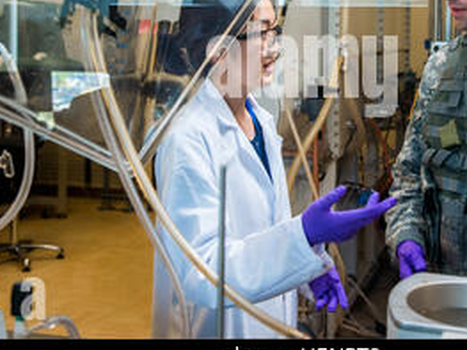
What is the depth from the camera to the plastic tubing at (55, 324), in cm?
68.4
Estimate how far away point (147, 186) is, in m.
0.70
